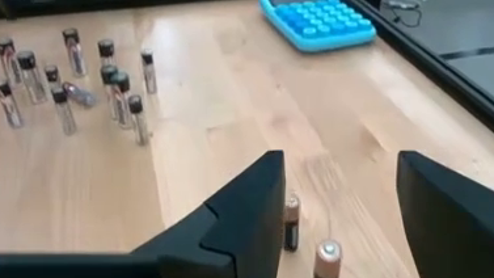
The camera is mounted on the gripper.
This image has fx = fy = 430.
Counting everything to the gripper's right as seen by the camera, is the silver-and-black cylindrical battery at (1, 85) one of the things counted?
no

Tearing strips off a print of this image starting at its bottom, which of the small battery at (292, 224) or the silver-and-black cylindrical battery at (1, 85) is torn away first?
the small battery

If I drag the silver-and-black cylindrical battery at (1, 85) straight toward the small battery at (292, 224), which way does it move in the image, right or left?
right

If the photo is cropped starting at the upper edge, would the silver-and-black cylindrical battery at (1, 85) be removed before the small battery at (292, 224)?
yes

